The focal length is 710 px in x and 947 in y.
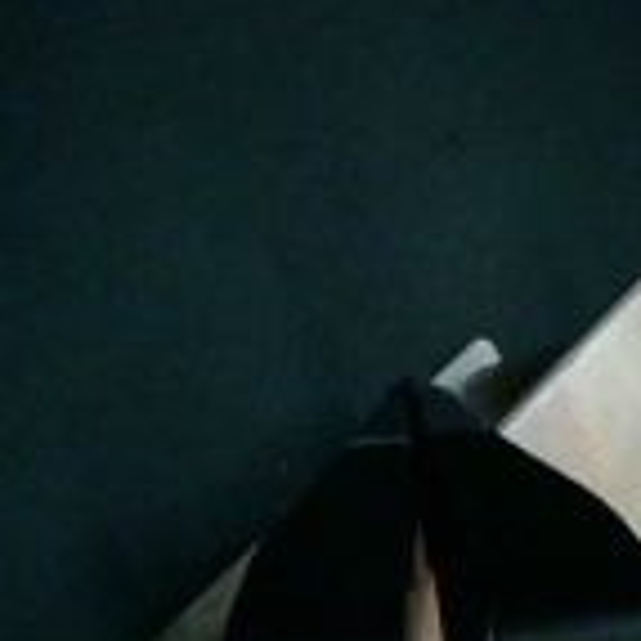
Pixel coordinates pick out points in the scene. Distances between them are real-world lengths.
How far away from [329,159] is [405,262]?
1.49 inches

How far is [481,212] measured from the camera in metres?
0.255

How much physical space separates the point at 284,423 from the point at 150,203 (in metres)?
0.068

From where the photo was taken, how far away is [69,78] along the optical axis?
227 millimetres

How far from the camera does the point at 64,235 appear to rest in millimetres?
223

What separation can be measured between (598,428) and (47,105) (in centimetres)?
17.7

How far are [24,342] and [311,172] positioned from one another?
0.097 m

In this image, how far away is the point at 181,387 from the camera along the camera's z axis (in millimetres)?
225

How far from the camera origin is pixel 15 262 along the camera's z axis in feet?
0.717

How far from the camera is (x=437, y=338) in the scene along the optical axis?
0.246m

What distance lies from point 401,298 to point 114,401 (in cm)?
9.7

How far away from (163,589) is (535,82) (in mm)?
191

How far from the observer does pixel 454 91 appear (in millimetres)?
258

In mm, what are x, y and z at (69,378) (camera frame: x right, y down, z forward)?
(-74, 13, 219)

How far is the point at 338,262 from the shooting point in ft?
0.790

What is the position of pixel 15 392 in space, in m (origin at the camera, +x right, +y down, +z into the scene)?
(-0.088, 0.016, 0.215)

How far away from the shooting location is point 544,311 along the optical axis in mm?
257

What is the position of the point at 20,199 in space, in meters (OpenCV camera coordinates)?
(-0.090, -0.027, 0.221)

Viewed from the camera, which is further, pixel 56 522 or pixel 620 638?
pixel 56 522

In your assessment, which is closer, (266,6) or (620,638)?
(620,638)
